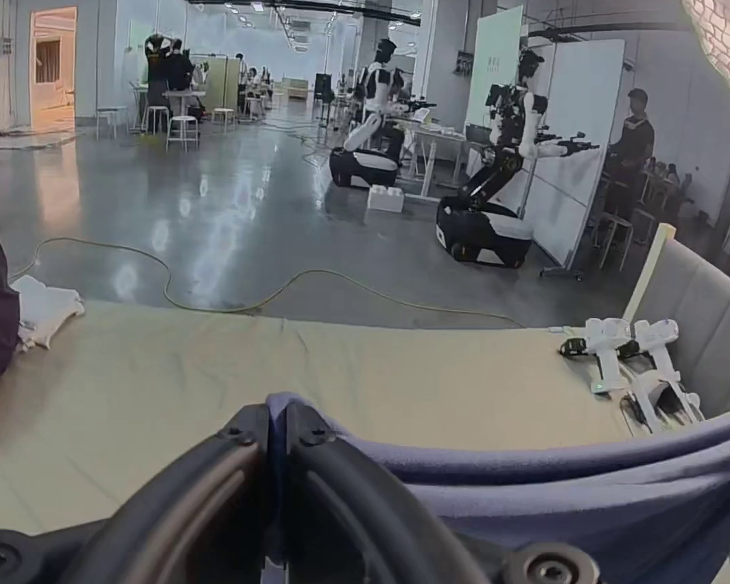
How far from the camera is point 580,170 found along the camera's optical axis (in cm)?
260.3

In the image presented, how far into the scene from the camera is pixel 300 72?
5.672m

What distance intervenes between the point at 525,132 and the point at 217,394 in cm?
243.0

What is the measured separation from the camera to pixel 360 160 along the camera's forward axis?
12.145 ft

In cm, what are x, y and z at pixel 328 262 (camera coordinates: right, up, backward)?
(-22.5, 18.2, -239.3)

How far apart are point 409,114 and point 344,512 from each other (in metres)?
4.107

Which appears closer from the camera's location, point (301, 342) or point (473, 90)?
point (301, 342)

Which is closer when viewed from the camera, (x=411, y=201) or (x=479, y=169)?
(x=479, y=169)

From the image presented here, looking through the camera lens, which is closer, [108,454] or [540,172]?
[108,454]

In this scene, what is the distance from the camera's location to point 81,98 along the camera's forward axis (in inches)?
181.78

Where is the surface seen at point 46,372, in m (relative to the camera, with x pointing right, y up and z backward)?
(-0.642, -0.193, -0.611)

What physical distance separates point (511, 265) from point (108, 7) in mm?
6659

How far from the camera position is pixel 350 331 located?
993mm

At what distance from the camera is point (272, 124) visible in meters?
5.757

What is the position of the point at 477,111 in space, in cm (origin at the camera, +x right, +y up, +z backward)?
(127.7, 187.6, -381.5)

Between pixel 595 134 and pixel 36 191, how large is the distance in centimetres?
464.4

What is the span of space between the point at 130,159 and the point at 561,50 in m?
4.602

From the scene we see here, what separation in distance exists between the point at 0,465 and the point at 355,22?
6.827 m

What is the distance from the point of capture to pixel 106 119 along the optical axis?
15.545 ft

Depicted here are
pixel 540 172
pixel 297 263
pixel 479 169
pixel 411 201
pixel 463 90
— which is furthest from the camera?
pixel 463 90

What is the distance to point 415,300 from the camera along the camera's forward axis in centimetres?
218.3

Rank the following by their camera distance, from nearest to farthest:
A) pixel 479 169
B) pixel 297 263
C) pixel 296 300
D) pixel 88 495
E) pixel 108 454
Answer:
pixel 88 495 → pixel 108 454 → pixel 296 300 → pixel 297 263 → pixel 479 169

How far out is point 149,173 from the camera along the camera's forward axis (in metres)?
3.367
